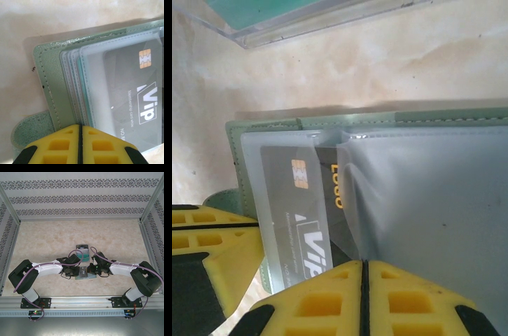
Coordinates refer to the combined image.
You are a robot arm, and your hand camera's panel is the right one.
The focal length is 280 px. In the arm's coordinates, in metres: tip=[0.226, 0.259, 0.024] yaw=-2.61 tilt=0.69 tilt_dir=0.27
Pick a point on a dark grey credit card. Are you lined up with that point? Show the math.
Dark grey credit card: at (291, 210)
Going straight down, the gripper lands at: (383, 261)
Gap right in the picture ≈ -0.042 m
Gap up in the picture ≈ 0.011 m
Picture right, in the arm's axes = (cos(yaw), sin(yaw)) = (cos(-2.61), sin(-2.61)) = (-0.862, -0.507)
Picture up, in the arm's axes = (-sin(yaw), cos(yaw)) = (0.507, -0.862)
Move = gap right × picture right + gap up × picture up = -0.042 × (-0.862, -0.507) + 0.011 × (0.507, -0.862) = (0.042, 0.012) m
Goal = tip + move = (0.226, 0.259) + (0.042, 0.012) = (0.268, 0.271) m
Length of the move = √(0.042² + 0.012²) = 0.044 m
Lined up (within 0.02 m)? 0.044 ≥ 0.02, so no
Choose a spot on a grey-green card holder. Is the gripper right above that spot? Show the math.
Grey-green card holder: at (420, 116)
Going straight down, the gripper lands at: (383, 261)
Gap right in the picture ≈ 0.009 m
Gap up in the picture ≈ 0.053 m
Picture right, in the arm's axes = (cos(yaw), sin(yaw)) = (cos(-2.61), sin(-2.61)) = (-0.862, -0.507)
Picture up, in the arm's axes = (-sin(yaw), cos(yaw)) = (0.507, -0.862)
Move = gap right × picture right + gap up × picture up = 0.009 × (-0.862, -0.507) + 0.053 × (0.507, -0.862) = (0.019, -0.050) m
Goal = tip + move = (0.226, 0.259) + (0.019, -0.050) = (0.245, 0.209) m
Length of the move = √(0.019² + (-0.050)²) = 0.053 m
Lined up (within 0.02 m)? 0.053 ≥ 0.02, so no
